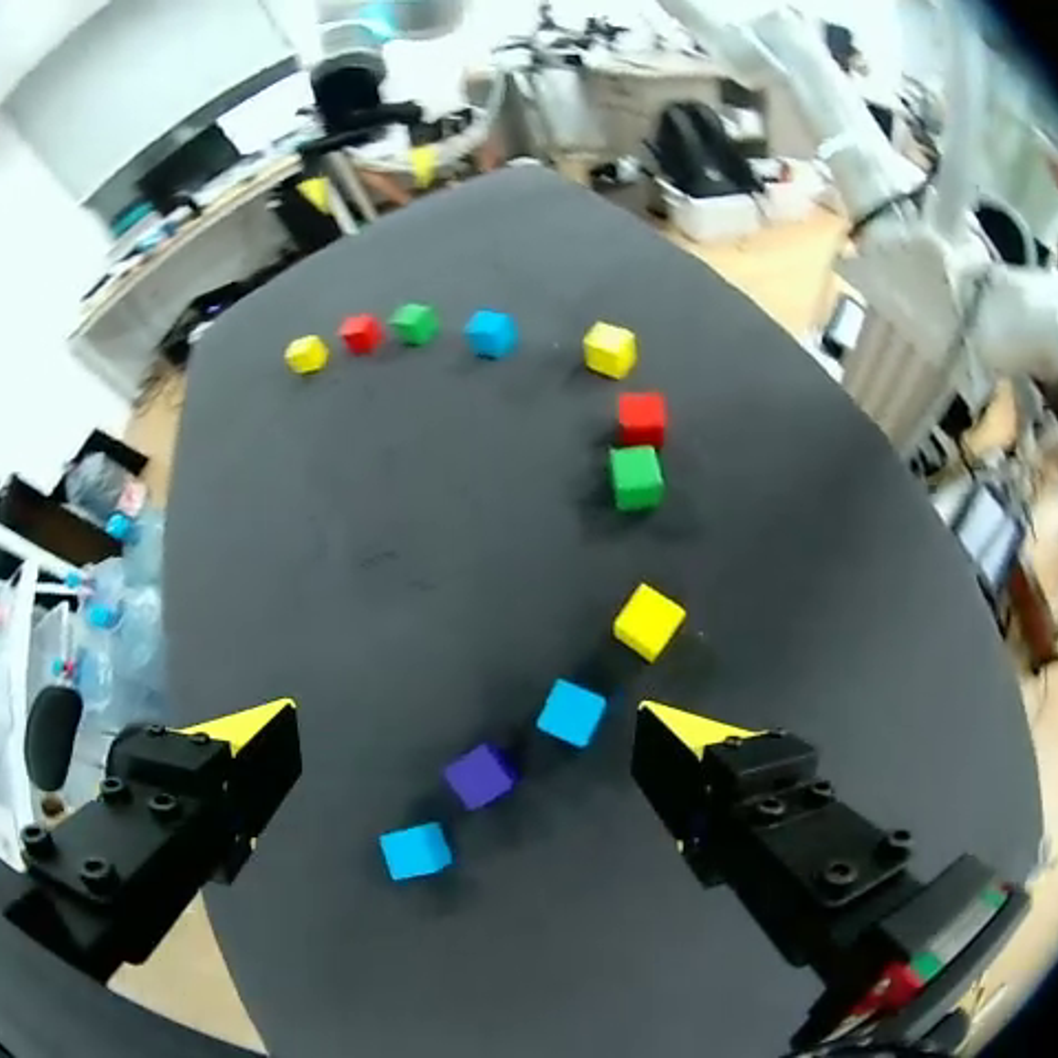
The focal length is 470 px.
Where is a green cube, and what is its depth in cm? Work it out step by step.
Location: (635, 472)
Edge pixels: (634, 449), (640, 511)
Size in the image = √((640 − 634)² + (511 − 449)²) = 62 px
Actual size ≈ 4.1 cm
Depth = focal length × actual size / size in the image = 470 × 4.1 / 62 = 31.1 cm
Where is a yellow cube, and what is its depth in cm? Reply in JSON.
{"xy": [651, 616], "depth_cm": 24.4}
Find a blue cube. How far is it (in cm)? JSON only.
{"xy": [571, 710], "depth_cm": 23.6}
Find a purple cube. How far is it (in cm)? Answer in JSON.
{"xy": [479, 776], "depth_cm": 23.5}
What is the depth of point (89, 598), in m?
1.064
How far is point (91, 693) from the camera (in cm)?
93.4
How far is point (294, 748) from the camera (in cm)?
9.7
